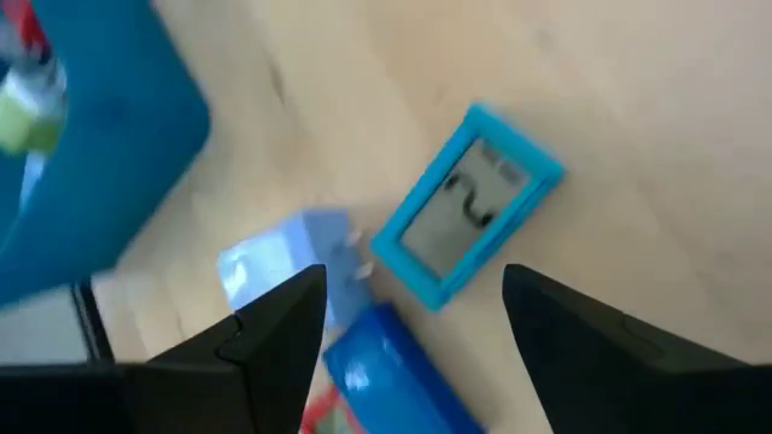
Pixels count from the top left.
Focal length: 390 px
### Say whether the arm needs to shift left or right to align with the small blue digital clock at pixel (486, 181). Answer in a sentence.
With respect to the fingers, the small blue digital clock at pixel (486, 181) is located on the right.

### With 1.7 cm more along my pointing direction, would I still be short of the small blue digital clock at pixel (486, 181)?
Yep.

